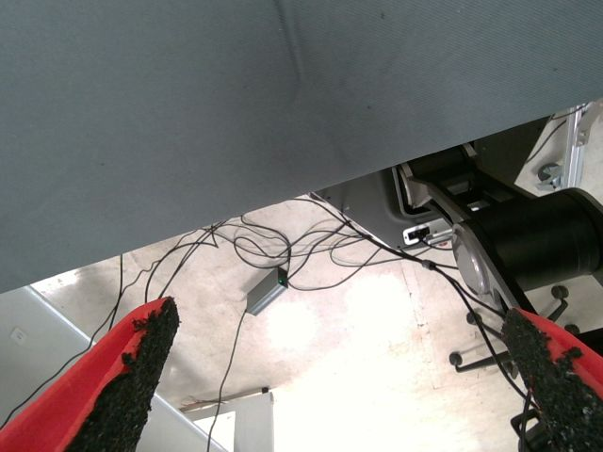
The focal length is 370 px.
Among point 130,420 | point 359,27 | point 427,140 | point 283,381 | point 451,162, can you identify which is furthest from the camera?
point 283,381

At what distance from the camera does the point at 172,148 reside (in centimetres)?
20.8

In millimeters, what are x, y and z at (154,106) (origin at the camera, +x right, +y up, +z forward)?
(-81, 65, 193)

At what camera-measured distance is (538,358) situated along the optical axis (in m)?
0.081

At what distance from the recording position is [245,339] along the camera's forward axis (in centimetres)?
169.1

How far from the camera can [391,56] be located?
7.50 inches

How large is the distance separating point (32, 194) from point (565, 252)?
564 millimetres

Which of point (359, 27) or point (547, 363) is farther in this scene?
point (359, 27)

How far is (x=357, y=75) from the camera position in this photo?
0.638ft

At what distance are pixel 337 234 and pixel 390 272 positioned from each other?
0.315 metres

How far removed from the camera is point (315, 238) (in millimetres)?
1371

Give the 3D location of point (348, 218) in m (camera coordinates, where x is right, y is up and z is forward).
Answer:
(0.106, 0.029, 0.970)

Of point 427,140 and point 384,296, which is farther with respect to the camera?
point 384,296

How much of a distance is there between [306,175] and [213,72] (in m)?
0.078

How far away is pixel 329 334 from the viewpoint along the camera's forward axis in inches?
67.62

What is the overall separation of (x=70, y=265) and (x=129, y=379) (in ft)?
0.728

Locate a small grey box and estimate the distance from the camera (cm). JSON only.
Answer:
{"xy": [267, 290], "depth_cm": 143.8}

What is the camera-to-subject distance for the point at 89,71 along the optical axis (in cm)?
17.9
